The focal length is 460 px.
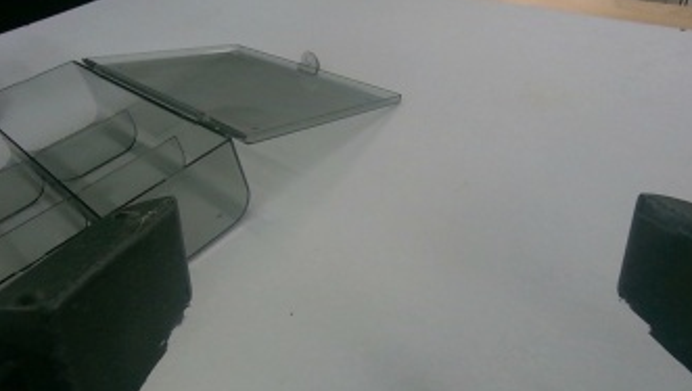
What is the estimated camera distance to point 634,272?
79 mm

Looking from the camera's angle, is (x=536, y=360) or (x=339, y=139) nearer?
(x=536, y=360)

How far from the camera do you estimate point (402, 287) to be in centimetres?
18.9

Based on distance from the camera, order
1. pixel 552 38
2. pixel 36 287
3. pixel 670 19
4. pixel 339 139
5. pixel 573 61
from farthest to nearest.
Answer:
pixel 670 19
pixel 552 38
pixel 573 61
pixel 339 139
pixel 36 287

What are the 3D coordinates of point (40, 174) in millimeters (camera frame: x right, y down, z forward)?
(-182, -12, 281)

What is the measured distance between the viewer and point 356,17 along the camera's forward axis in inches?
16.71

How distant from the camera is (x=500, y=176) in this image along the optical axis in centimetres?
23.3

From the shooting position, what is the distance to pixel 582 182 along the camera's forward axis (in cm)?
22.1

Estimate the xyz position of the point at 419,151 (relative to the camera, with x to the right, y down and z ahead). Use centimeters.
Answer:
(4.2, -2.5, 25.8)

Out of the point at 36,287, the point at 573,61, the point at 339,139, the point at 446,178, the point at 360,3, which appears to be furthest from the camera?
the point at 360,3

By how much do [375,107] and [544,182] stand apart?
0.12m

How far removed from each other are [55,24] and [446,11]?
422 mm

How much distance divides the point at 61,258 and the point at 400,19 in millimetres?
386

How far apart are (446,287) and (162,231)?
13.2cm

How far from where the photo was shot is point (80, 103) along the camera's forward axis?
32.3 cm

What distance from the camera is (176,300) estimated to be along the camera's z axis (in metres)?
0.09

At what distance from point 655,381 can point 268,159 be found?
0.21m

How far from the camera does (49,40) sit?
484mm

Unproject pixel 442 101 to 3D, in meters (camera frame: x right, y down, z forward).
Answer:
(0.063, -0.061, 0.296)

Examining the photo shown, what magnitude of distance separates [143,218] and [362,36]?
0.34 metres

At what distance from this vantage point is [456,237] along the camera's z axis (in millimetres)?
206

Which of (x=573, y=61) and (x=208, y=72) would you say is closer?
(x=573, y=61)

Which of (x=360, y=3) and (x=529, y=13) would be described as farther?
(x=360, y=3)
